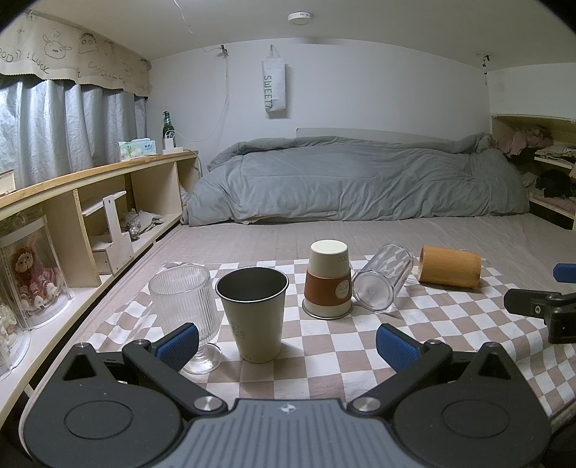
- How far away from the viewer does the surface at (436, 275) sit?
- About 17.5 inches.
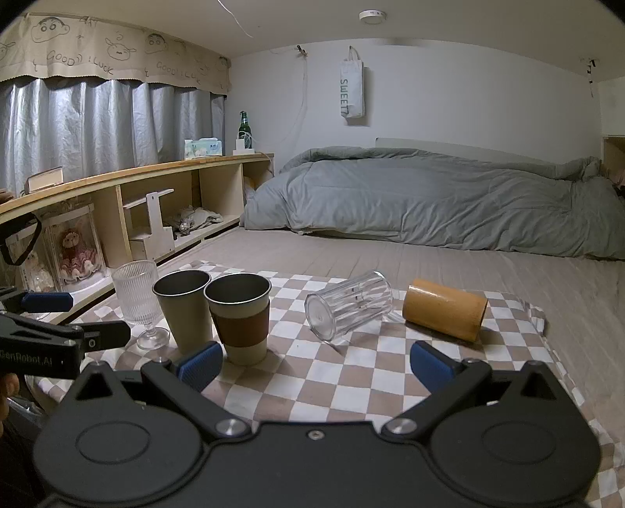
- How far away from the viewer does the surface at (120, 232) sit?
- About 26.4 inches.
